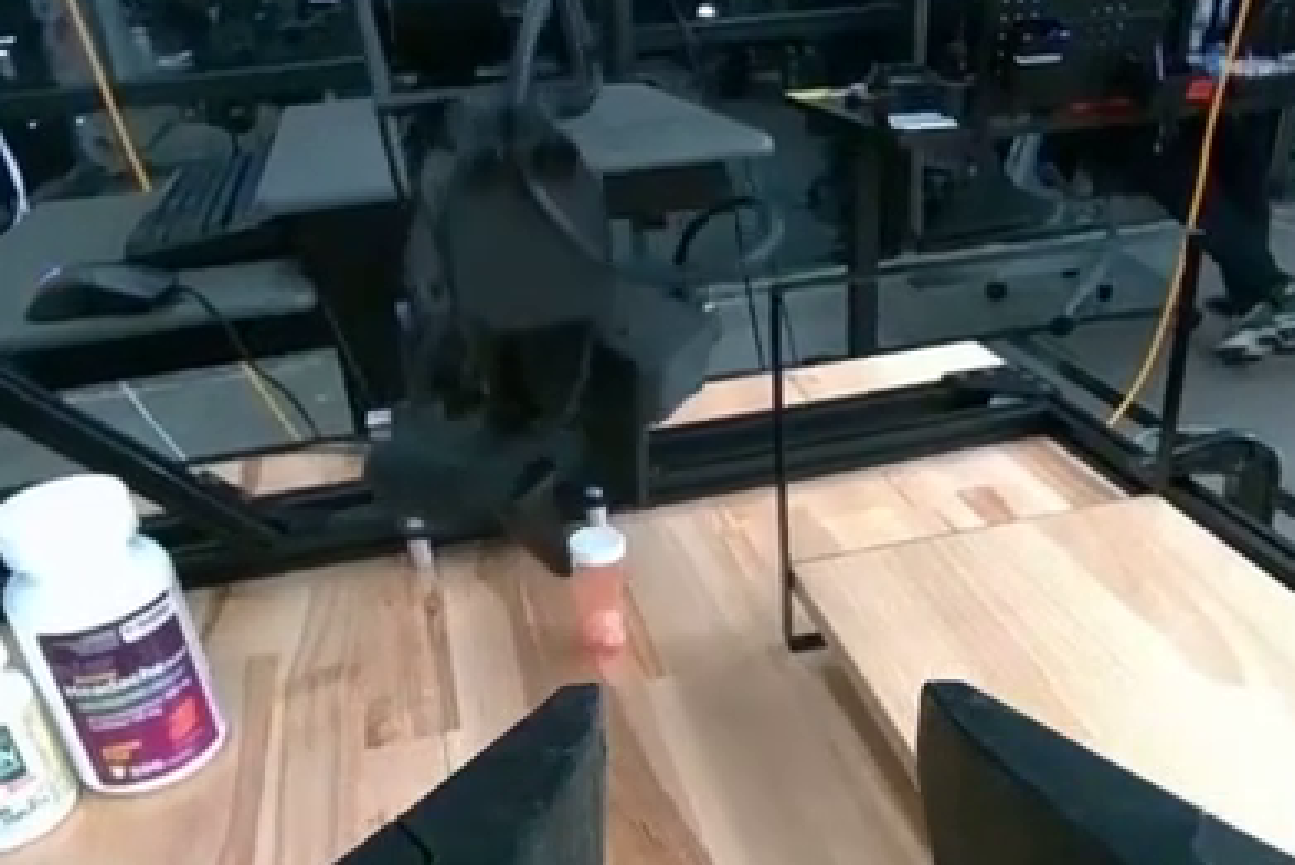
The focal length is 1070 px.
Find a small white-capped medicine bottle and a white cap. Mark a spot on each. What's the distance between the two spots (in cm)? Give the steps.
Small white-capped medicine bottle: at (94, 601), depth ~ 42.1 cm
White cap: at (64, 518), depth ~ 42.0 cm
Gap across the image ~ 3.5 cm
Depth gap = 42.1 - 42.0 = 0.1 cm
Total distance = sqrt(gap across the image**2 + depth gap**2) = sqrt(3.5**2 + 0.1**2) = 3.5 cm
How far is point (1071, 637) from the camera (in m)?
0.444
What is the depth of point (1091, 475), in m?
0.655
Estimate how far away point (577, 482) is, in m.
0.492
